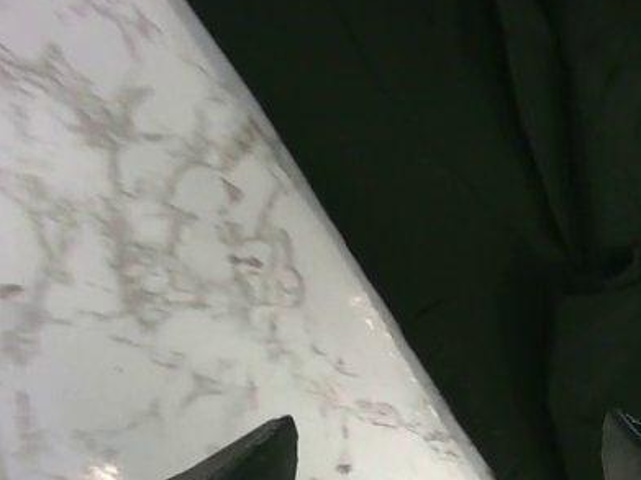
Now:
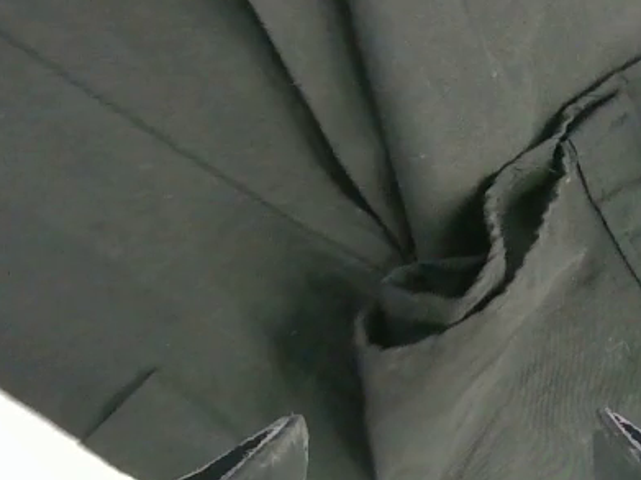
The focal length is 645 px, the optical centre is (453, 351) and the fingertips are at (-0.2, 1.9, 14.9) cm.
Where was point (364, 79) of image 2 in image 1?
[574, 180]
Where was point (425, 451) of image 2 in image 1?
[580, 382]
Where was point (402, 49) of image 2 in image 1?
[597, 168]
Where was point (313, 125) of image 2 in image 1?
[544, 198]
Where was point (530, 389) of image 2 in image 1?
out of view
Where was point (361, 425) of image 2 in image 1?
[545, 345]
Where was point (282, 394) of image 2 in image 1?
[498, 332]
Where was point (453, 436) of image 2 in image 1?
[596, 382]
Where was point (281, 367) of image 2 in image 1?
[500, 318]
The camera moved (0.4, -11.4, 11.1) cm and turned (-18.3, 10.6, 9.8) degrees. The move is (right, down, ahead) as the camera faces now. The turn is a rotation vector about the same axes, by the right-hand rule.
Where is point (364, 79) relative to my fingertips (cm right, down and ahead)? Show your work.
In image 1: (574, 180)
Lens distortion: small
Corrected for the turn = (574, 180) rotated by (18.3, -10.6, -9.8) degrees = (408, -76)
Shift in y = -76 - 79 = -155 px
Pixels from centre = -76 - 351 = -427 px
Depth = (focal length * move down - pixels from centre * move ahead) / shift = (645 * (-11.4) - (-427) * 11.1) / (-155) = (-7353 - (-4739.7)) / (-155) = -2613.3 / (-155) = 16.9 cm
Right of the camera = (x - centre x) * depth / focal length = (364 - 453) * 16.9 / 645 = -2.3 cm
Down from the camera = (y - centre y) * depth / focal length = (79 - 351) * 16.9 / 645 = -7.1 cm
From the fingertips = (right, down, depth) - fingertips = (-2.3, -7.1, 16.9) - (-0.2, 1.9, 14.9) = (-2.1, -9.0, 2.0) cm
Between the fingers? no
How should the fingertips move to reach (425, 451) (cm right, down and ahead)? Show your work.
In image 1: (580, 382)
Lens distortion: small
Corrected for the turn = (580, 382) rotated by (18.3, -10.6, -9.8) degrees = (447, 161)
Shift in y = 161 - 451 = -290 px
Pixels from centre = 161 - 351 = -190 px
Depth = (focal length * move down - pixels from centre * move ahead) / shift = (645 * (-11.4) - (-190) * 11.1) / (-290) = (-7353 - (-2109)) / (-290) = -5244 / (-290) = 18.1 cm
Right of the camera = (x - centre x) * depth / focal length = (425 - 453) * 18.1 / 645 = -0.8 cm
Down from the camera = (y - centre y) * depth / focal length = (451 - 351) * 18.1 / 645 = 2.8 cm
From the fingertips = (right, down, depth) - fingertips = (-0.8, 2.8, 18.1) - (-0.2, 1.9, 14.9) = (-0.6, 0.9, 3.2) cm
Between the fingers? no
